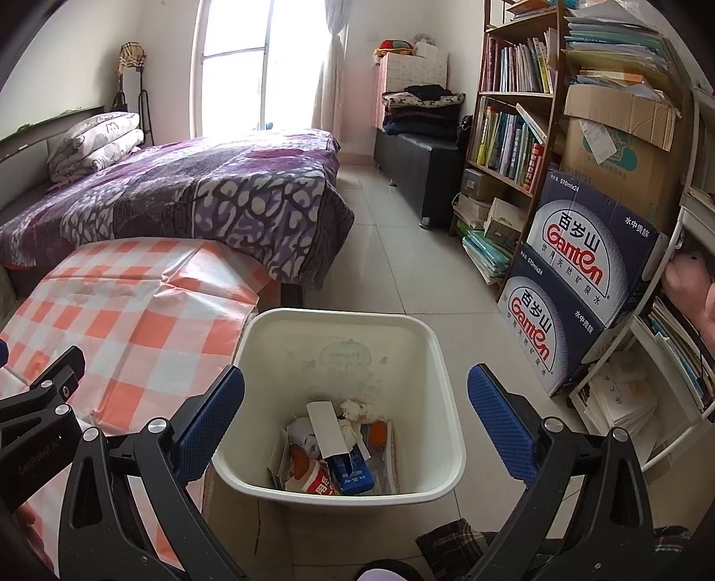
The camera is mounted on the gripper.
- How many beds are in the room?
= There is one bed.
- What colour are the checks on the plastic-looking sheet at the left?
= The checks are orange-red and white.
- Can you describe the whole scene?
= This is a lived-in bedroom with a patterned bed near a bright window and a crowded bookshelf along the right side. An open bin with some rubbish in it stands in front, between the gripper's two jaws. Cardboard boxes and stacks of papers are piled up by the shelves.
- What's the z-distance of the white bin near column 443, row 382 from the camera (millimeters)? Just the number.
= 264
